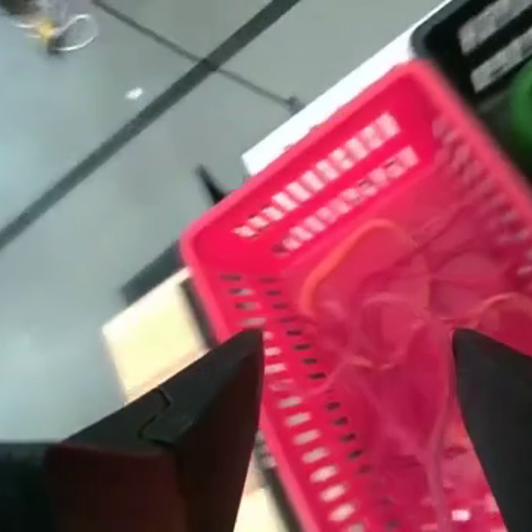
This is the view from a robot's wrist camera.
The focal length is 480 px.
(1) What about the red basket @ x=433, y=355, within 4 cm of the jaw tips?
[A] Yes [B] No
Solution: [B]
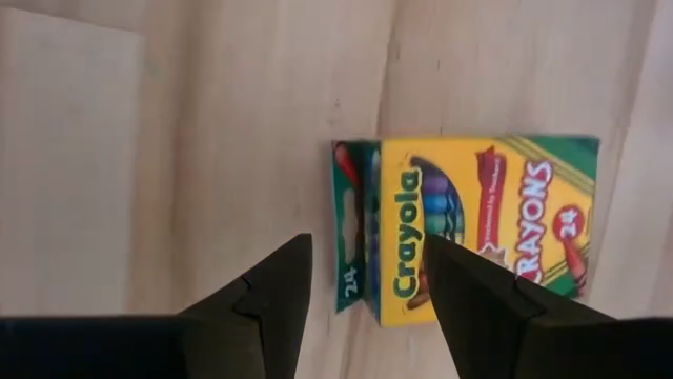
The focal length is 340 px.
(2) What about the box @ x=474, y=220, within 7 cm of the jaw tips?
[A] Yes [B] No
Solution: [A]
